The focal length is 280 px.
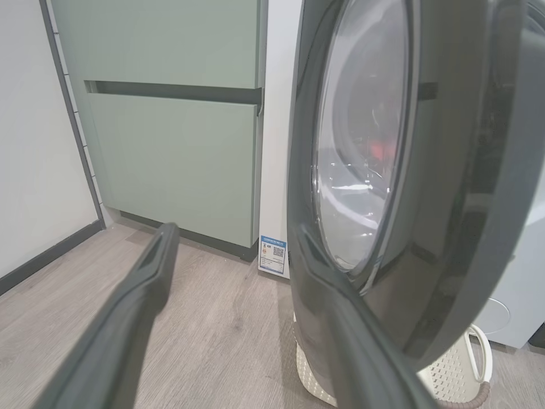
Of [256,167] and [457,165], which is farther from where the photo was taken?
[256,167]

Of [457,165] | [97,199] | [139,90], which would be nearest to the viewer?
[457,165]

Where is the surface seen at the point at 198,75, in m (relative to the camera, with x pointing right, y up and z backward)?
(-0.165, 0.287, -0.614)

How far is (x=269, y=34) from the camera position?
520 millimetres

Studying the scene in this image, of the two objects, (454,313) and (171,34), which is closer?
(454,313)

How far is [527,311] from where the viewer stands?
0.584 meters

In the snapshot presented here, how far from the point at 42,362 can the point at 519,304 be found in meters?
1.026

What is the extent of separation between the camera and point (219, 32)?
1.821 ft

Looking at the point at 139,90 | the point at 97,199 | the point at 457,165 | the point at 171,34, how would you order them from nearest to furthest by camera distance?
1. the point at 457,165
2. the point at 171,34
3. the point at 139,90
4. the point at 97,199

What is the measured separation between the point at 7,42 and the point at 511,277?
48.10 inches

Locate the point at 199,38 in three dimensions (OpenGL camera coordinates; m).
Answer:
(-0.152, 0.347, -0.575)

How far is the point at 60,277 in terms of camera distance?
774 millimetres

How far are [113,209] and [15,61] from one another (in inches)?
21.56

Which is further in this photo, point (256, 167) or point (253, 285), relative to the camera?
point (253, 285)

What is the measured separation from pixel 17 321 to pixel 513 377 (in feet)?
3.877

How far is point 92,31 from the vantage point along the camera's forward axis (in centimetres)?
65.7

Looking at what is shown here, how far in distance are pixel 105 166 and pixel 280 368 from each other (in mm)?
801

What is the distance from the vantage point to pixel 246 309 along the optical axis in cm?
72.0

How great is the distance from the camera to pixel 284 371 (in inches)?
22.61

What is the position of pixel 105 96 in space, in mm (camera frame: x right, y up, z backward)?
(-466, 304, -740)

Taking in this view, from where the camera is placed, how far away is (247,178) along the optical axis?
68.9 cm

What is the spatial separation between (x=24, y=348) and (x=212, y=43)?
2.674 ft

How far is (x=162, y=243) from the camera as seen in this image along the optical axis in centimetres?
9.0
